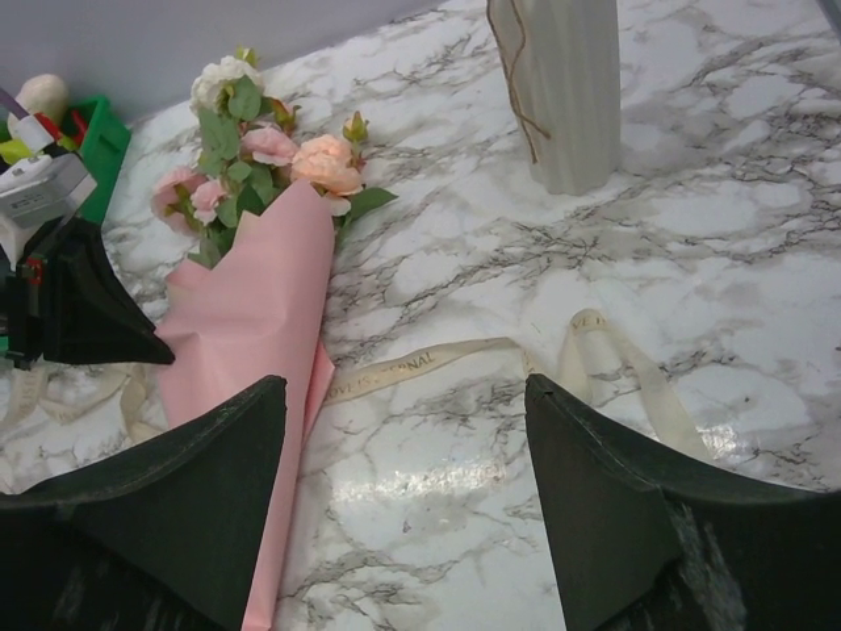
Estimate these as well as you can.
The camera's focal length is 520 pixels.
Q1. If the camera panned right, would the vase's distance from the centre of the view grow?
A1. no

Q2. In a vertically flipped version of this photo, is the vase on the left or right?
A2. right

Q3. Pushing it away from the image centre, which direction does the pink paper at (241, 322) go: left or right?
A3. left

